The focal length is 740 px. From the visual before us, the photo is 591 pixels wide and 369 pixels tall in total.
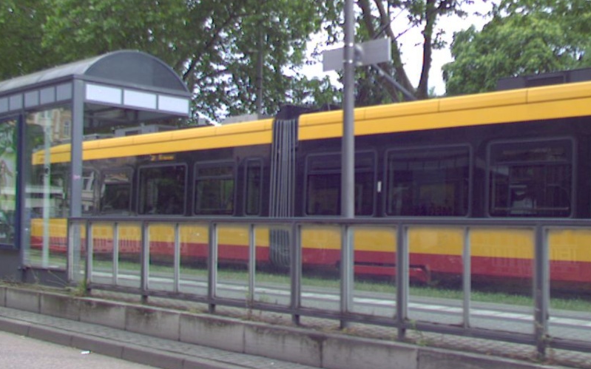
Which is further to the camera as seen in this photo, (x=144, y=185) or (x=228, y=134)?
(x=144, y=185)

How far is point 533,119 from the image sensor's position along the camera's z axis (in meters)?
11.2

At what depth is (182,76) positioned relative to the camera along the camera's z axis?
1095 cm

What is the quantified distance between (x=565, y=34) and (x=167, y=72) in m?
43.6

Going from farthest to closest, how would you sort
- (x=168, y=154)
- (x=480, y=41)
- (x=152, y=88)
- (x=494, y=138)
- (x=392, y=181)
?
1. (x=480, y=41)
2. (x=168, y=154)
3. (x=392, y=181)
4. (x=494, y=138)
5. (x=152, y=88)

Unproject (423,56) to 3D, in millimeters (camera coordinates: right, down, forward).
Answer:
(4175, -4030, 23689)

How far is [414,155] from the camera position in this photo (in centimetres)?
1561

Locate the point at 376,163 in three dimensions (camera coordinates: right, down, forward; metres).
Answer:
(1.83, -0.47, 16.29)

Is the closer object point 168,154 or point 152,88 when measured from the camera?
point 152,88

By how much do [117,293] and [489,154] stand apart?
20.3 feet

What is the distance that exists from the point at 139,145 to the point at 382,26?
1350cm

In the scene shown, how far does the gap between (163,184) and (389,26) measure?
1606cm

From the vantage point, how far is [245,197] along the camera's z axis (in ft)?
52.0

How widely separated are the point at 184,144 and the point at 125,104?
17.8 feet

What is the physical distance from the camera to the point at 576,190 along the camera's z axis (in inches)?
493

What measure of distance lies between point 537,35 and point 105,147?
3041 cm

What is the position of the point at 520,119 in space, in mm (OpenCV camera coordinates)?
(3526, -990, 11327)

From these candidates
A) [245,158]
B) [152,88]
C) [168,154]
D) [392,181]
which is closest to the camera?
[152,88]

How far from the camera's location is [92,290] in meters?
9.00

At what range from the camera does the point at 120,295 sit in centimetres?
844

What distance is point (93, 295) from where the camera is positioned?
870 centimetres

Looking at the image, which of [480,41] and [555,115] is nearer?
[555,115]

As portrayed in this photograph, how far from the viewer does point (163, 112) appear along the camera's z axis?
1138cm
